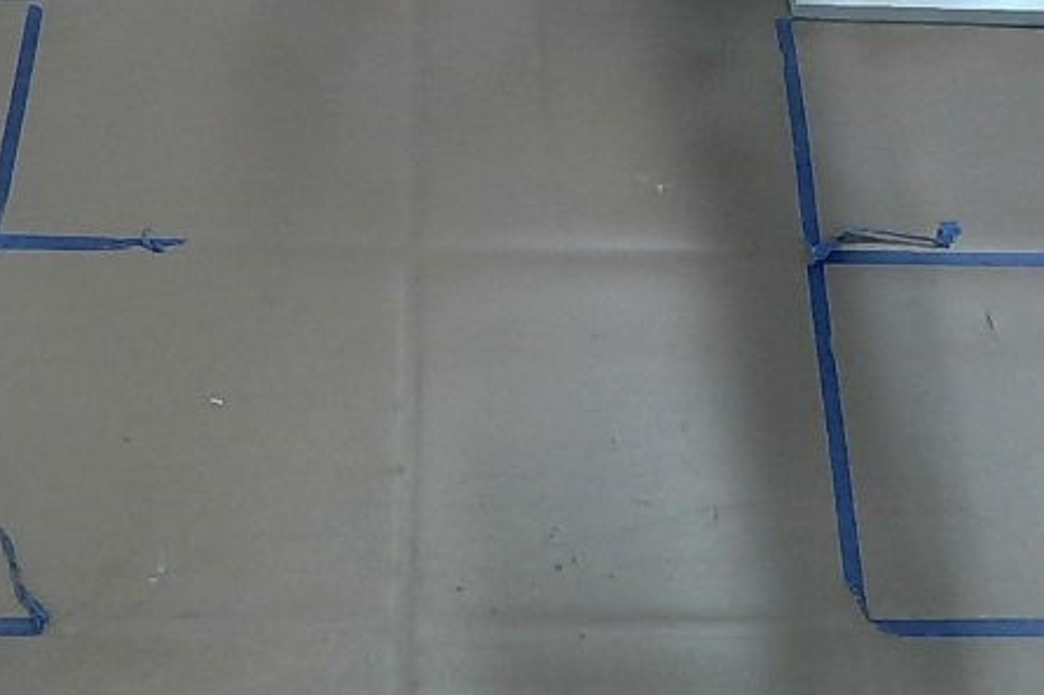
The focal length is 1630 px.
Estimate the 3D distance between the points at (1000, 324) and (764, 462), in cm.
17.8
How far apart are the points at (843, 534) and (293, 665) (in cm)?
30.6
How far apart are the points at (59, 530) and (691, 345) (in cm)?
36.6
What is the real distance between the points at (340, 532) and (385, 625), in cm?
5.8
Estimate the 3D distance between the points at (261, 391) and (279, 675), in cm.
16.8
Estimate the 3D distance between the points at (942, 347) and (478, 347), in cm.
27.1
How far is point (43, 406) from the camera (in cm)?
90.9
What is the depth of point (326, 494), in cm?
88.7
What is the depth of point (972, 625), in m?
0.87
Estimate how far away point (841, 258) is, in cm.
98.6
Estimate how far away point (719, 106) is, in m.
1.04
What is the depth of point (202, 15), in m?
1.05
